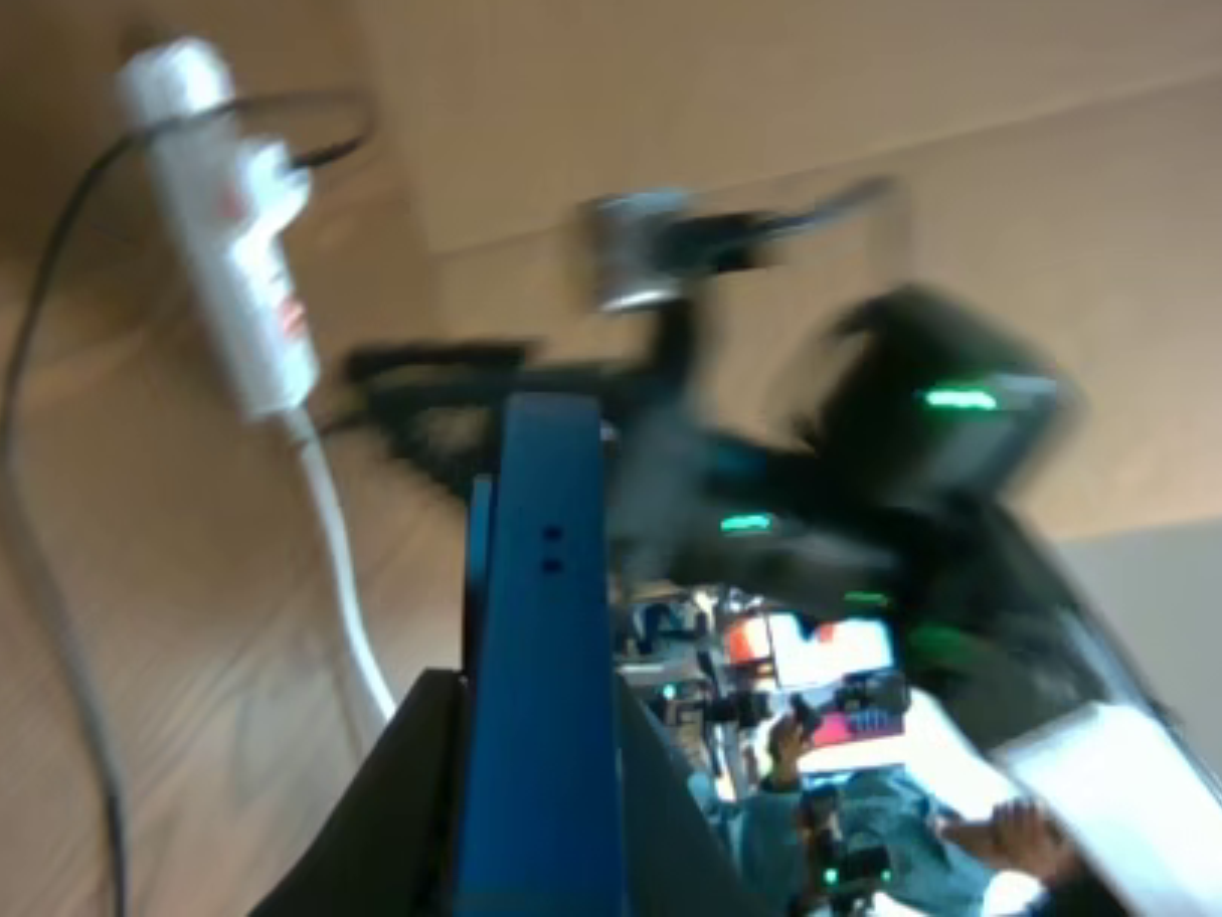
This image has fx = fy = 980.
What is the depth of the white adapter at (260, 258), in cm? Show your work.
True span ≈ 20.6 cm
Edge pixels: (178, 45), (310, 388)
Span in pixels = √((310 − 178)² + (388 − 45)²) = 368 px
Depth = focal length × true span ÷ span in pixels = 980 × 20.6 ÷ 368 = 54.9 cm
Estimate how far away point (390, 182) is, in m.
0.909
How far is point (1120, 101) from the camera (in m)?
0.811
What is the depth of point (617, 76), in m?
0.884
